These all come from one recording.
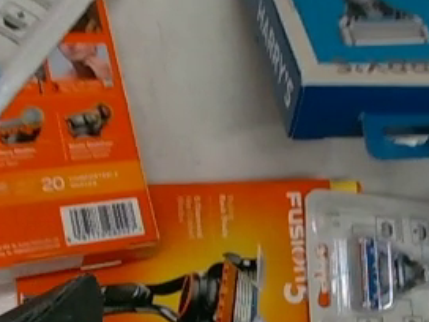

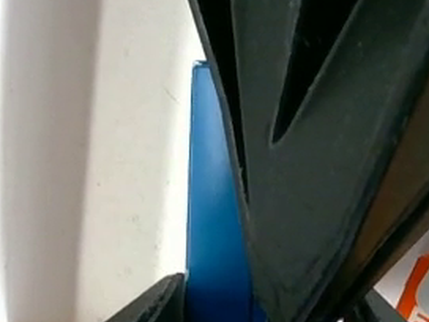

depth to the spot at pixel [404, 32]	7.2 cm
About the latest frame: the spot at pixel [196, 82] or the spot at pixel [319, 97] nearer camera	the spot at pixel [319, 97]
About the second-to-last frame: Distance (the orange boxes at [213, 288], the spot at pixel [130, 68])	13.6 cm
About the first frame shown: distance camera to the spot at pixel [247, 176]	37.6 cm
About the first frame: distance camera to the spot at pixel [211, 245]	33.3 cm
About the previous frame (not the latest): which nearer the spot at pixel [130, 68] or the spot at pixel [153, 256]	the spot at pixel [153, 256]
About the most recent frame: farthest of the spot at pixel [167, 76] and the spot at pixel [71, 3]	the spot at pixel [71, 3]
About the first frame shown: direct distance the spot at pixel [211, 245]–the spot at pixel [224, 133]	7.7 cm
